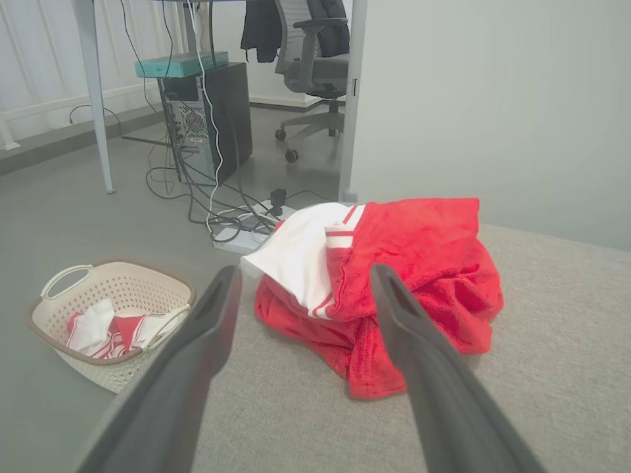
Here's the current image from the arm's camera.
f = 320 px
(1) Give me the depth of the garment seen at (426, 246). [mm] Format: JSON
Solution: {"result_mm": 247}
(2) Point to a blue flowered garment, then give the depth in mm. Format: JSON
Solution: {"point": null, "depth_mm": null}
(3) Is the spot at pixel (276, 104) nearer the camera than the spot at pixel (340, 328), or is it the reverse? Format: JSON
Solution: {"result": "spot at pixel (340, 328)"}
